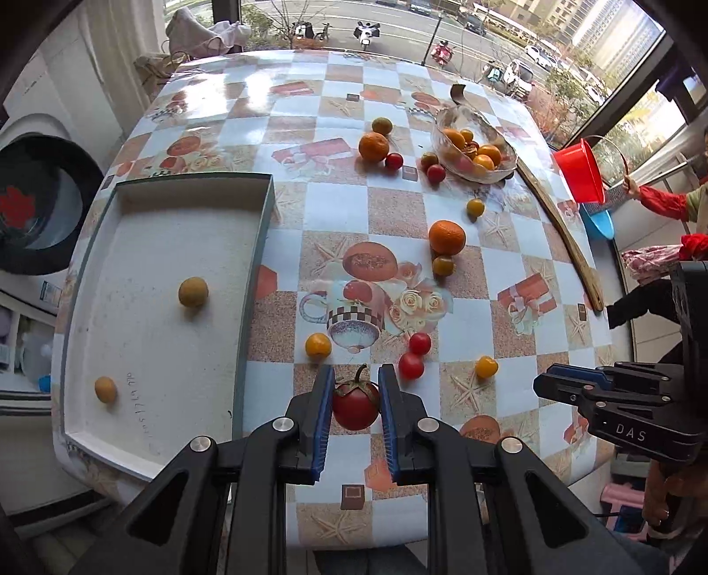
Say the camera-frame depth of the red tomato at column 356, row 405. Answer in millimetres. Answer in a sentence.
The distance from the camera to the red tomato at column 356, row 405 is 102mm.
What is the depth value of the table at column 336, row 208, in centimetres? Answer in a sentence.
The z-distance from the camera to the table at column 336, row 208 is 27cm.
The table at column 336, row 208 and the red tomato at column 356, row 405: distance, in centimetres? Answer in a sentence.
The distance separating the table at column 336, row 208 and the red tomato at column 356, row 405 is roughly 22cm.
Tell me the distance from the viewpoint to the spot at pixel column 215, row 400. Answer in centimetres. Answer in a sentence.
Relative to the camera, the spot at pixel column 215, row 400 sits at a depth of 20cm.
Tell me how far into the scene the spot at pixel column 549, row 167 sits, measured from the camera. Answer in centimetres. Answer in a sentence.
Looking through the camera, the spot at pixel column 549, row 167 is about 37cm away.
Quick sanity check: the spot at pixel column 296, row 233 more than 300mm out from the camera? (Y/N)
N
